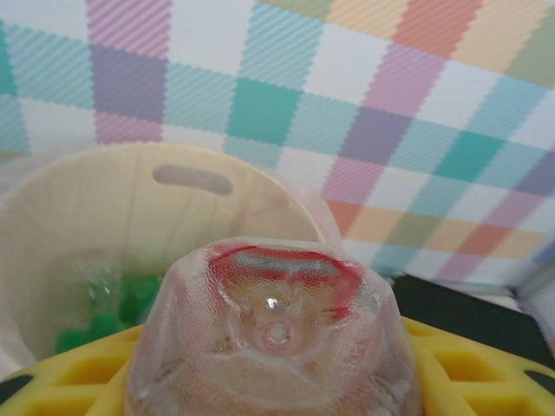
Relative to the camera, is the bin near (104, 217) nearer than pixel (335, 111)?
yes
By how much does the camera's distance to pixel (89, 45) exceed its distance to pixel (388, 337), in inches?
12.7
how far away is pixel (65, 37) from the camera in this shot
[inches]
15.1
what is distance of pixel (45, 224) to the camera
[inches]
11.6
How far do you reckon pixel (89, 45) is from the bin near (104, 217), in inches?
8.0
How far is pixel (503, 41) from where the picture was taken, in inches?
17.0
Could you estimate how far pixel (375, 80) is from the camera, in inches?
17.8
